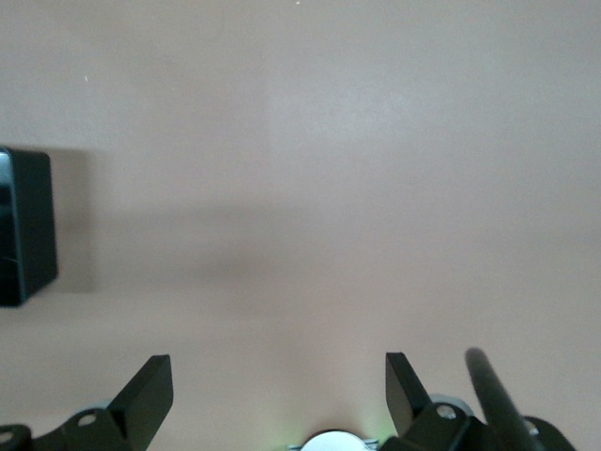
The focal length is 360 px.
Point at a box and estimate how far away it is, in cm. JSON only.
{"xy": [23, 225], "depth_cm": 52.4}
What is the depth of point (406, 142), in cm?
61.7
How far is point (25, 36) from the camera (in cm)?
55.8
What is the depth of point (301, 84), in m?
0.59
